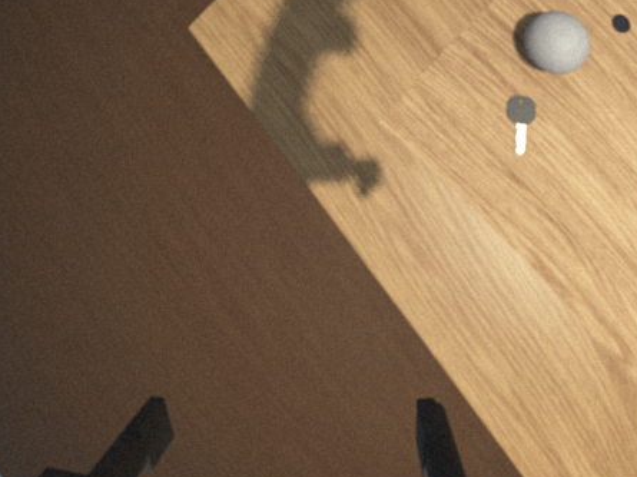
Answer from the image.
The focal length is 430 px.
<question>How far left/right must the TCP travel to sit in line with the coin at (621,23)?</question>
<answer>265 mm right.</answer>
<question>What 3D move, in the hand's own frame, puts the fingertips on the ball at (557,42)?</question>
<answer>179 mm right, 194 mm up, 191 mm forward.</answer>
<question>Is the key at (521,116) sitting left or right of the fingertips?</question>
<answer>Right.</answer>
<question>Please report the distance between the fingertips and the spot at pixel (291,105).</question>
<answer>Roughly 338 mm.</answer>
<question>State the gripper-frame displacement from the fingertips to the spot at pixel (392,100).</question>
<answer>54 mm right, 149 mm up, 279 mm forward.</answer>
